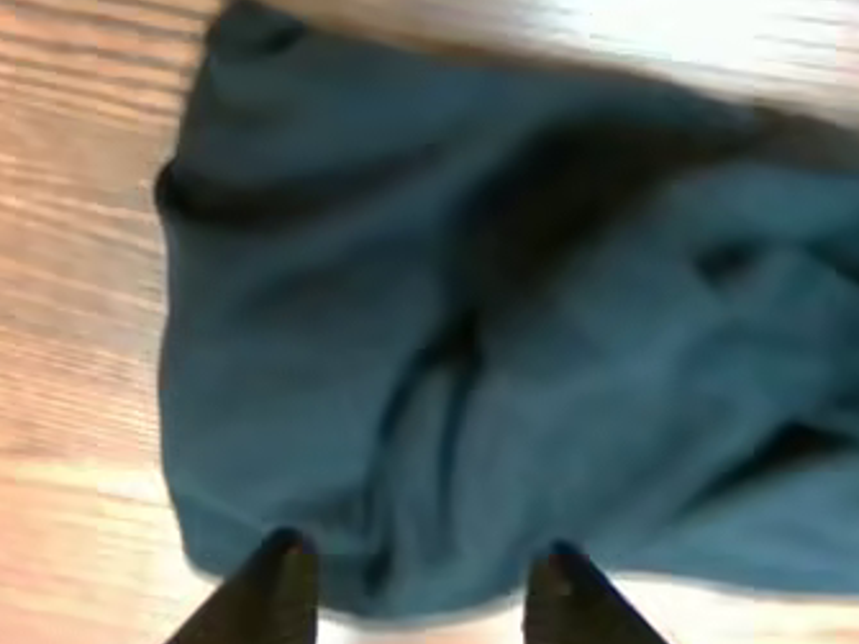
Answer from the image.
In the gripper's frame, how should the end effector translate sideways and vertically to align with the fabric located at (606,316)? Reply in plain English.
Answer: It's 0.050 m right and 0.040 m down in the gripper's frame.
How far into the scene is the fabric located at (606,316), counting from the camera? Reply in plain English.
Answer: Roughly 0.233 m.
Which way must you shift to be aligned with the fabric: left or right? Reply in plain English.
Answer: The answer is right.
